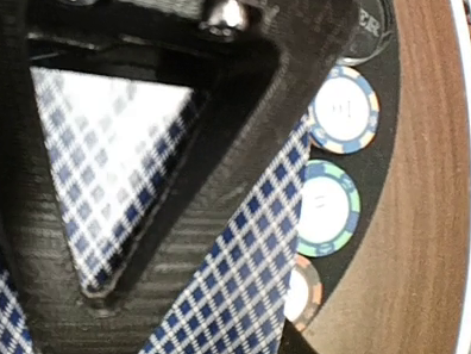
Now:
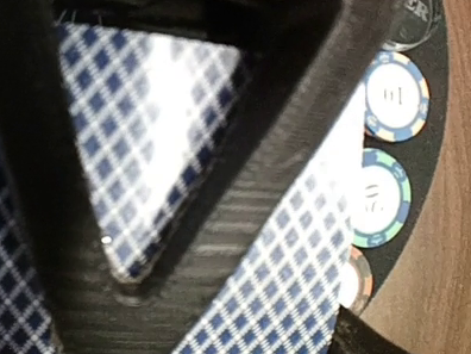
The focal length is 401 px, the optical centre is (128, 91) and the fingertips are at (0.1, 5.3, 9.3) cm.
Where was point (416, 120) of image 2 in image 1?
[365, 133]
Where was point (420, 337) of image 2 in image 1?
[373, 344]
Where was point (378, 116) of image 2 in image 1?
[326, 129]
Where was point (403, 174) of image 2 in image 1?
[352, 185]
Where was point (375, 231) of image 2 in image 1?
[323, 241]
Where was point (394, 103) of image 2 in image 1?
[343, 115]
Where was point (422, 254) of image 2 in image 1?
[373, 263]
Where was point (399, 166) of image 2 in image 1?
[347, 177]
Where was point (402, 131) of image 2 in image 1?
[351, 144]
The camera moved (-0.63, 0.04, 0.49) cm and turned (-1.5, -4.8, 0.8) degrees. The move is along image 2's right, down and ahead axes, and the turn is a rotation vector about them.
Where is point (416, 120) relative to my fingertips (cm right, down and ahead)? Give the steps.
Match in image 1: (365, 133)
Lens distortion: too large to triangulate
Depth by eye ≈ 14.4 cm
Right of the camera ≈ 12.6 cm
Down from the camera ≈ 1.3 cm
Offset = (right, down, depth) - fingertips = (12.6, 1.3, 14.4) - (0.1, 5.3, 9.3) = (12.5, -4.0, 5.1) cm
Between the fingers? no
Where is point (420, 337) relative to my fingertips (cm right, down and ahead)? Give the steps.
Match in image 1: (373, 344)
Lens distortion: too large to triangulate
Depth by eye ≈ 13.0 cm
Right of the camera ≈ 13.8 cm
Down from the camera ≈ 11.7 cm
Offset = (right, down, depth) - fingertips = (13.8, 11.7, 13.0) - (0.1, 5.3, 9.3) = (13.7, 6.4, 3.7) cm
Between the fingers? no
